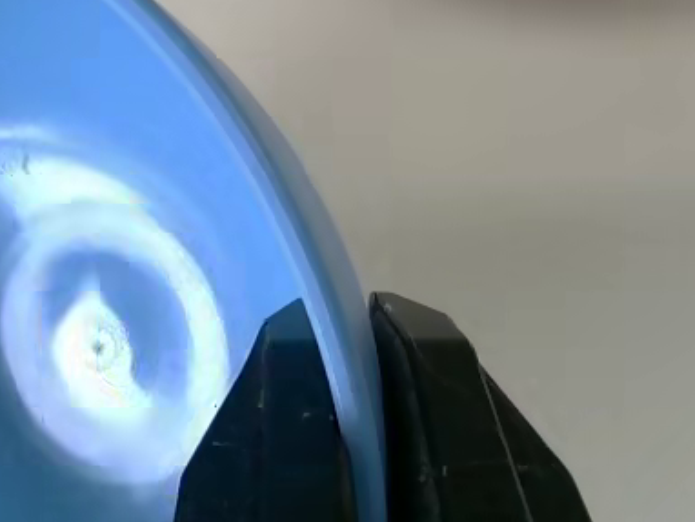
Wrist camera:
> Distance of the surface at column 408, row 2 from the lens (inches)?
7.2
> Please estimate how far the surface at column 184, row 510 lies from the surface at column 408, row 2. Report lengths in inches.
6.0
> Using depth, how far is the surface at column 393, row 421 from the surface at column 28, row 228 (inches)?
3.6
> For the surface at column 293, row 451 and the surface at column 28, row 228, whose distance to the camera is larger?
surface at column 28, row 228
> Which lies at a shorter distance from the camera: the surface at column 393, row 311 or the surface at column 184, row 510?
surface at column 184, row 510
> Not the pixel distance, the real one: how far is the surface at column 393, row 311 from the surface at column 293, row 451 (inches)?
1.0
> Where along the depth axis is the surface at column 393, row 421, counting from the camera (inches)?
2.9
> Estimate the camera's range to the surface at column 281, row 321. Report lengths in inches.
3.1
